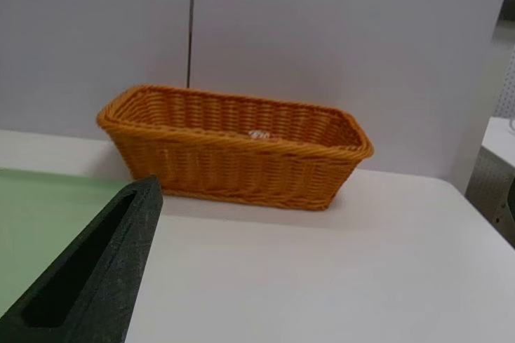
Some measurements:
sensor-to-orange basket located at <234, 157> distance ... 46.7 cm
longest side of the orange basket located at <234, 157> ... 25.5 cm
